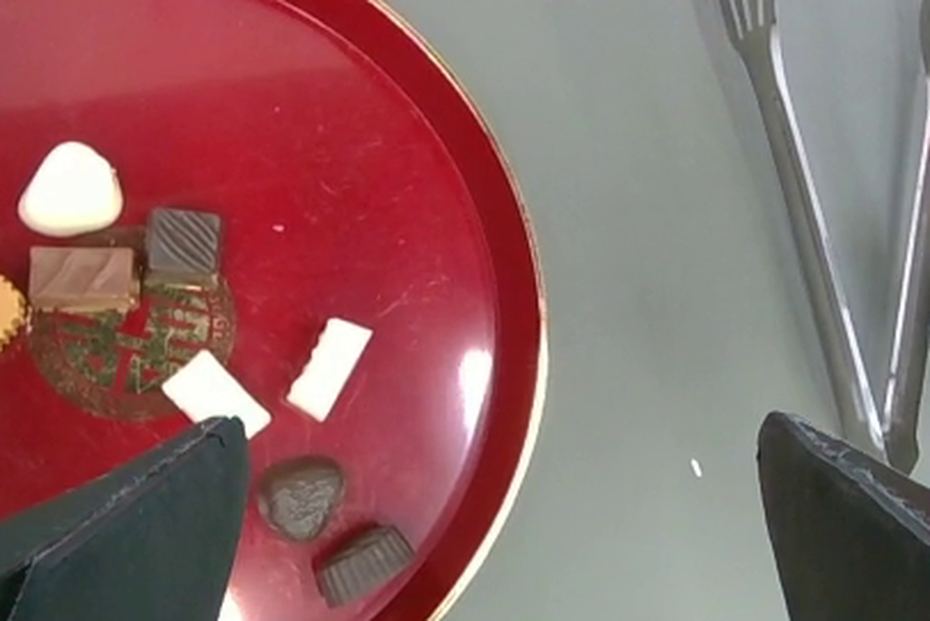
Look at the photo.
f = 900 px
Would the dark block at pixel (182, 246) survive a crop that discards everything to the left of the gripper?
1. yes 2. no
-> 2. no
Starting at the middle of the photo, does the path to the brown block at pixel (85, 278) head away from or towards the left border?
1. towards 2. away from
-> 1. towards
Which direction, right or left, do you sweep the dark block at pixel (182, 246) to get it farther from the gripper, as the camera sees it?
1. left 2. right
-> 1. left
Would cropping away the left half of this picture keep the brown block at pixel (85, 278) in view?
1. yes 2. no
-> 2. no
